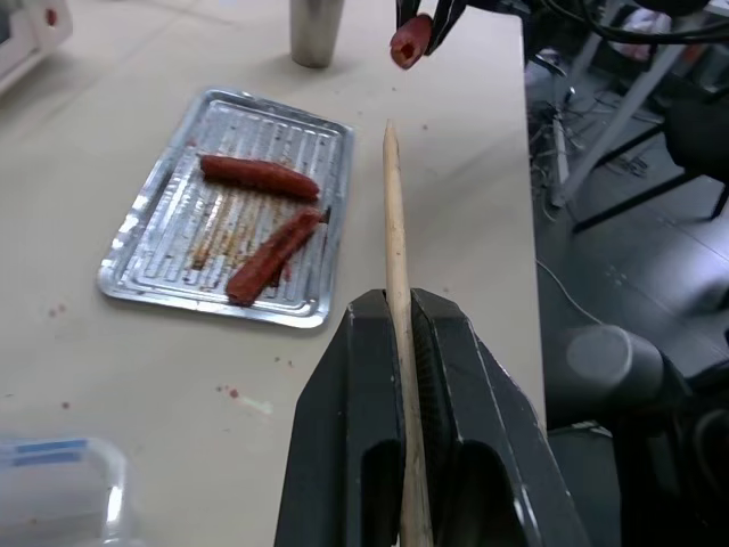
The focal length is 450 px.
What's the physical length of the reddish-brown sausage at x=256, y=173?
8.6 cm.

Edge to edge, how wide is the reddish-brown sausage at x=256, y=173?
2.0 cm.

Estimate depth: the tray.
29.4 cm.

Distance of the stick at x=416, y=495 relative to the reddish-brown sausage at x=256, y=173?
29.0 cm.

